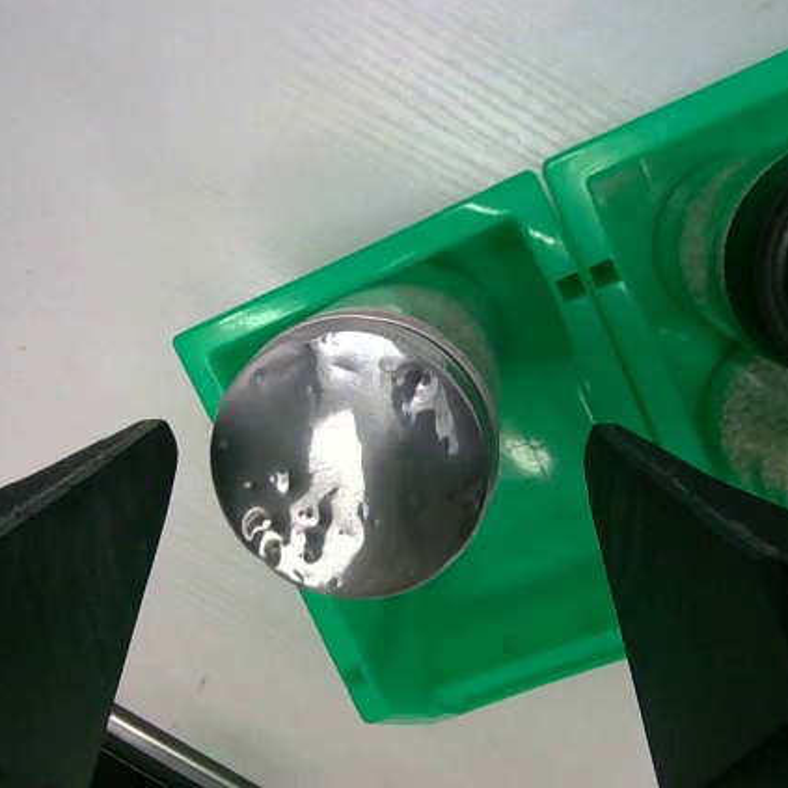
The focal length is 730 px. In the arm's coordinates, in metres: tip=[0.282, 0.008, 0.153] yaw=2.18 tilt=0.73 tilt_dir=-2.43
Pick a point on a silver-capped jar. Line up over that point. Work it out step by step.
Silver-capped jar: pixel (353, 444)
Spot straight below the gripper: (379, 435)
Error right in the picture: about -0.004 m
Error up in the picture: about 0.001 m
Picture right, in the arm's axes = (cos(yaw), sin(yaw)) = (cos(2.18), sin(2.18)) = (-0.572, 0.820)
Picture up, in the arm's axes = (-sin(yaw), cos(yaw)) = (-0.820, -0.572)
Move = error right * picture right + error up * picture up = -0.004 * (-0.572, 0.820) + 0.001 * (-0.820, -0.572) = (0.001, -0.004) m
Goal = tip + move = (0.282, 0.008) + (0.001, -0.004) = (0.283, 0.004) m
Length of the move = sqrt(0.001^2 + (-0.004)^2) = 0.004 m
Lined up before the move (within 0.02 m)? 0.004 < 0.02, so yes
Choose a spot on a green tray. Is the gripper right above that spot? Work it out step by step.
Green tray: pixel (602, 349)
Spot straight below the gripper: (379, 435)
Error right in the picture: about 0.056 m
Error up in the picture: about 0.010 m
Picture right, in the arm's axes = (cos(yaw), sin(yaw)) = (cos(2.18), sin(2.18)) = (-0.572, 0.820)
Picture up, in the arm's axes = (-sin(yaw), cos(yaw)) = (-0.820, -0.572)
Move = error right * picture right + error up * picture up = 0.056 * (-0.572, 0.820) + 0.010 * (-0.820, -0.572) = (-0.040, 0.040) m
Goal = tip + move = (0.282, 0.008) + (-0.040, 0.040) = (0.242, 0.048) m
Length of the move = sqrt((-0.040)^2 + 0.040^2) = 0.057 m
Lined up (within 0.02 m)? 0.057 >= 0.02, so no
